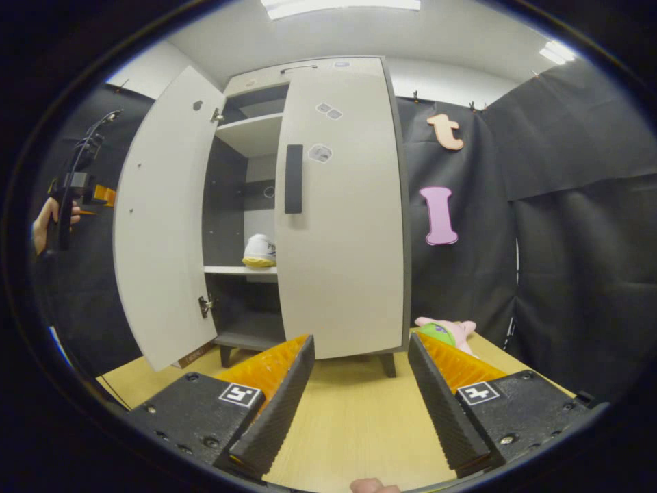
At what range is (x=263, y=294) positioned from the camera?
74.5 centimetres

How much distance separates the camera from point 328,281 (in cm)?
41.5

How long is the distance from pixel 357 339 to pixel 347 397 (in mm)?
167

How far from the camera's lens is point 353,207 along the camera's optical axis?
41.5 centimetres

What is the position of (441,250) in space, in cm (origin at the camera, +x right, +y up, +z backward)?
(49.9, -1.7, -88.4)

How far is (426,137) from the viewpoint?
2.958 feet

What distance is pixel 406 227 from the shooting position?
0.433 meters

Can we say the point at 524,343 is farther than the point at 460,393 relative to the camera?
Yes

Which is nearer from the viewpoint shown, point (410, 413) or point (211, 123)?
point (410, 413)

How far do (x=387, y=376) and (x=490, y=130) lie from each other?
1.453m

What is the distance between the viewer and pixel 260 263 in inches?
17.98

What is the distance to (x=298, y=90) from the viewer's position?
1.331 feet

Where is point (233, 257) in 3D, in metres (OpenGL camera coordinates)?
(-0.318, -0.038, -0.683)

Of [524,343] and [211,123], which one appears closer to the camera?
[211,123]

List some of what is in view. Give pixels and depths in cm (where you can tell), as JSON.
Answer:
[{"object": "dark handle", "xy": [293, 178], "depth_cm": 36.8}, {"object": "white shoe cabinet", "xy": [326, 68]}, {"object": "table", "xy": [354, 424]}]

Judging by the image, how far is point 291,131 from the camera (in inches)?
15.74

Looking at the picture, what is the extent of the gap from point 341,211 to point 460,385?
378 millimetres

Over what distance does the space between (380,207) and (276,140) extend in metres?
0.483
